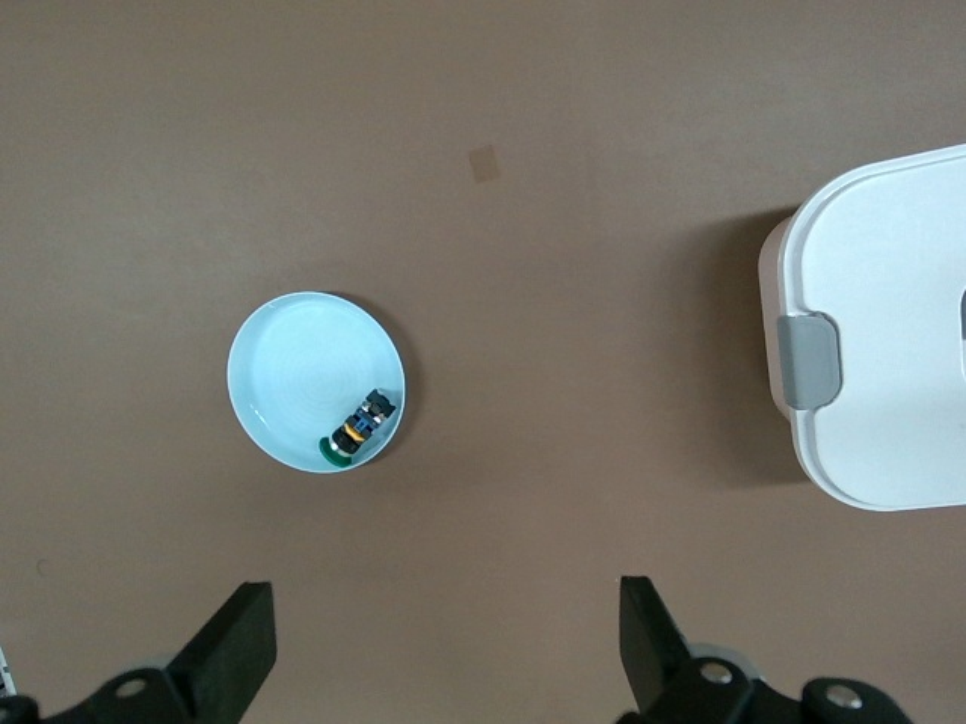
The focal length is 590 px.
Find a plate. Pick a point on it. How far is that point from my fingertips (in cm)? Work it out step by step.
Where the fingertips would meet: at (451, 589), depth ≈ 16.4 cm
Plate: at (310, 353), depth ≈ 59.1 cm
Ahead = object depth - fingertip depth = 59.1 - 16.4 = 42.7 cm
Right of the fingertips ≈ -16.9 cm
Down from the fingertips ≈ -7.7 cm
Distance = √(ahead² + right² + down²) = √(42.7² + (-16.9)² + (-7.7)²) = 46.6 cm
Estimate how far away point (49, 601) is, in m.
0.693
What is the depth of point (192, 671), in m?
0.114
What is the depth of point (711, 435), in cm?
56.1
